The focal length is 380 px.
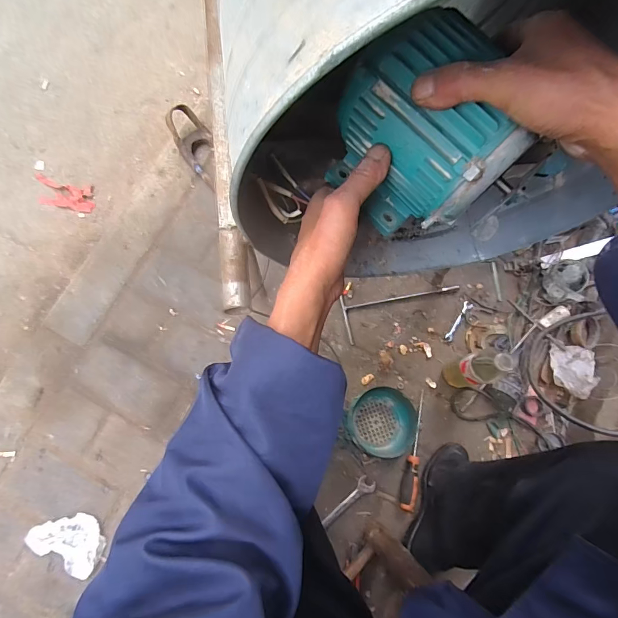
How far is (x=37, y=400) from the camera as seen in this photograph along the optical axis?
871mm

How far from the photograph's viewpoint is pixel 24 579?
803 millimetres

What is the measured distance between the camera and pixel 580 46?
233mm

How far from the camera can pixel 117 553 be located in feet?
0.84

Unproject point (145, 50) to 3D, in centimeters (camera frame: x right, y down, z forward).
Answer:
(-57.7, -91.5, 134.7)

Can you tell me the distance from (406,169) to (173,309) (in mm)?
745

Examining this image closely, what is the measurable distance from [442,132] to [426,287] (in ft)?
2.31

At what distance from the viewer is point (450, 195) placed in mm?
296

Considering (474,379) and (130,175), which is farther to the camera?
(130,175)

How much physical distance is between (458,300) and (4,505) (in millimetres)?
1127

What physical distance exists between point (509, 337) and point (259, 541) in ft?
2.82

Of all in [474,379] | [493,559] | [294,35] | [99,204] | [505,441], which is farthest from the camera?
[99,204]

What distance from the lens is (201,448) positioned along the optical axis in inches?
10.96

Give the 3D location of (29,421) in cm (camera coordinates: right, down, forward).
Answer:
(-63.0, 25.4, 85.8)

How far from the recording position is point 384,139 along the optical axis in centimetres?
30.4

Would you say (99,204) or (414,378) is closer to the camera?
(414,378)

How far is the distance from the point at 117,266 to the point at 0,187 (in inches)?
22.29

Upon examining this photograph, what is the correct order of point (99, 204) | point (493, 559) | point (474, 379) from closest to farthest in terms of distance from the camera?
point (493, 559)
point (474, 379)
point (99, 204)

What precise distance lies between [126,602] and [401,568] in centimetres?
53.6

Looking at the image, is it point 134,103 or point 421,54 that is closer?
point 421,54

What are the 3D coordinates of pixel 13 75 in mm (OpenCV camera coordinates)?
(-973, -771, 1256)

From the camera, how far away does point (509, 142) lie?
0.27 m

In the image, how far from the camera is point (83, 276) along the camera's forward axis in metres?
0.92
